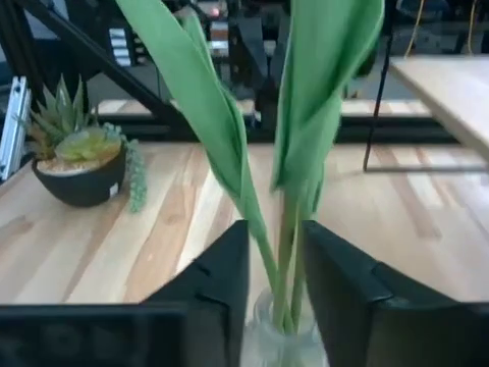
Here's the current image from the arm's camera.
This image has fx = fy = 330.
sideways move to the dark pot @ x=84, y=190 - left 0.195 metres
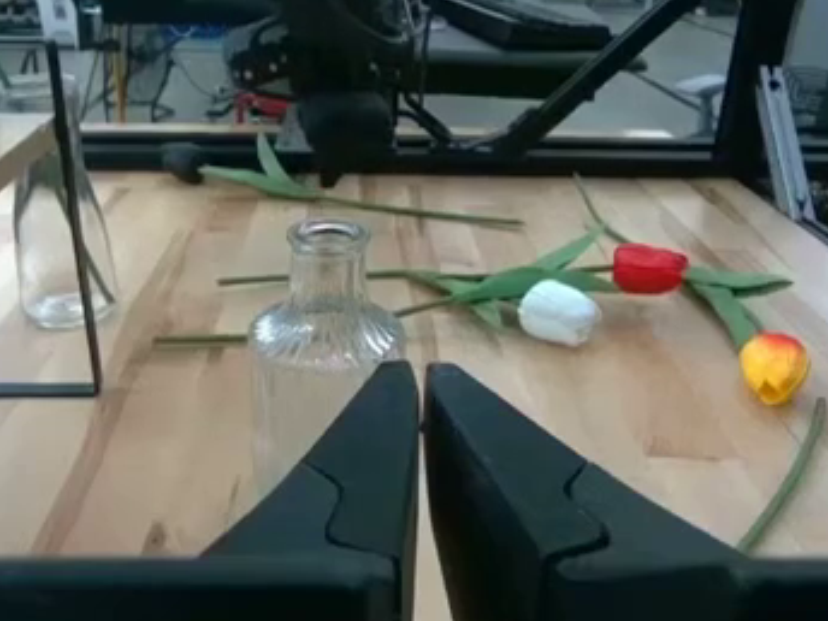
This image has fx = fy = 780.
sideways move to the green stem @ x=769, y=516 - right 0.161 metres
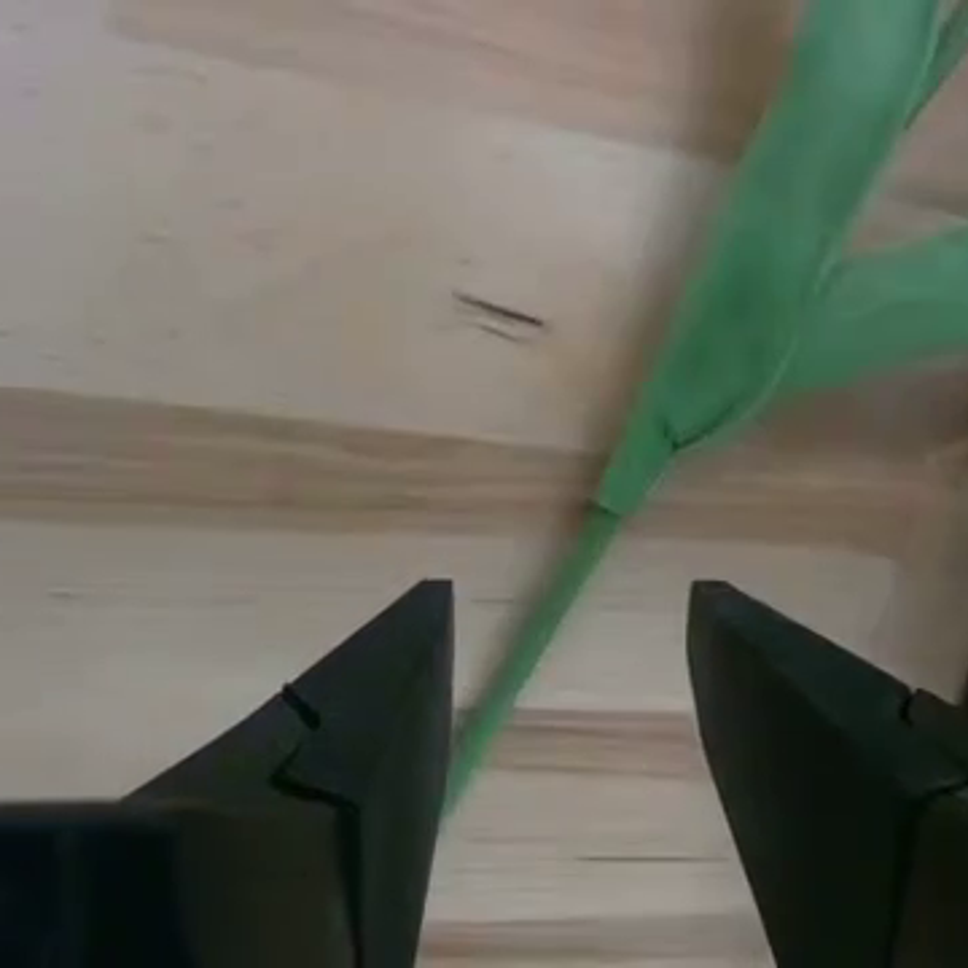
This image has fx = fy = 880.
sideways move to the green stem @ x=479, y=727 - left 0.016 metres
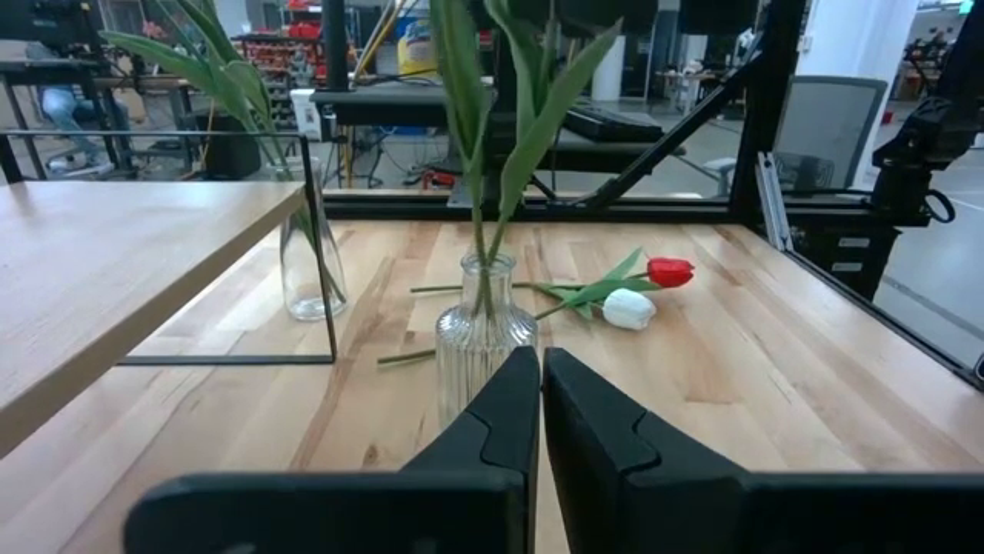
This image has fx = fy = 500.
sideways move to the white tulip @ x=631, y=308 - right 0.106 metres
